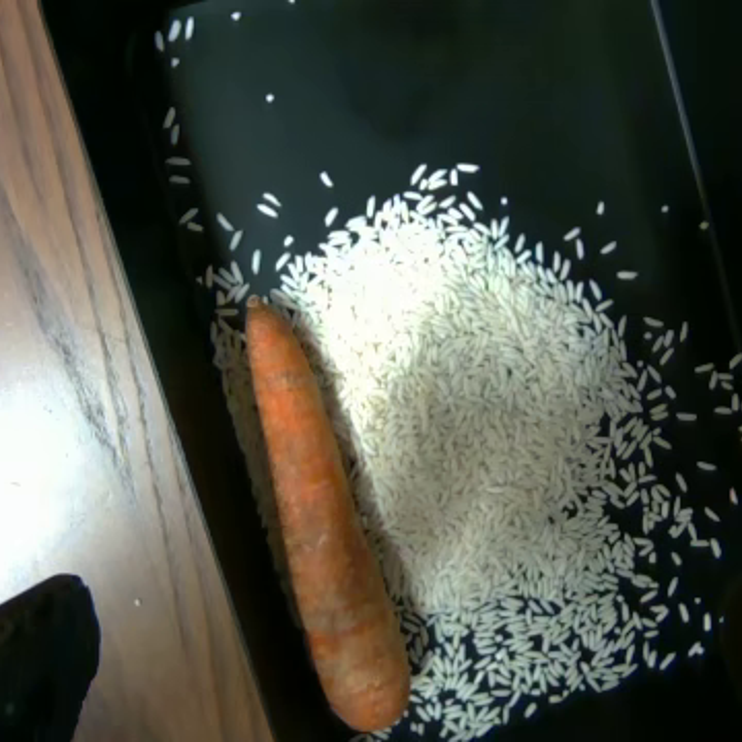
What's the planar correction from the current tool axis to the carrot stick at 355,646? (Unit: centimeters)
Go 1.3 centimeters to the left and 7.8 centimeters down.
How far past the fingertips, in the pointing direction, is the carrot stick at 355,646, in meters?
Close to 0.063 meters.
